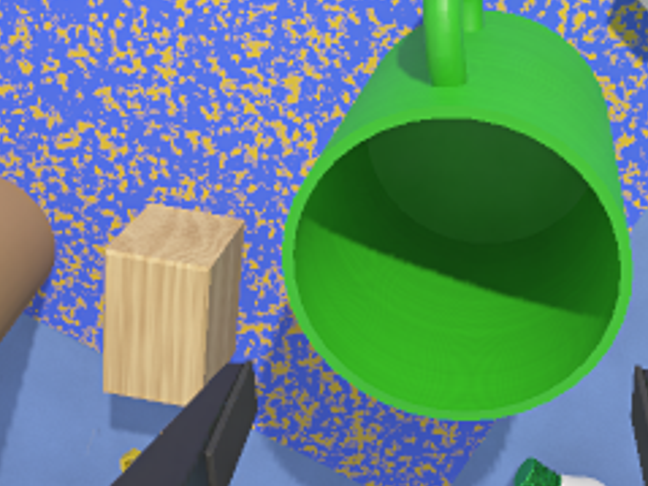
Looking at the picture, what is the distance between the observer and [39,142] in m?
0.37

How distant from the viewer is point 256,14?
0.33m

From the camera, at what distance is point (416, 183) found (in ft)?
1.11

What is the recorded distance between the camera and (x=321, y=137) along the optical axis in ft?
1.12
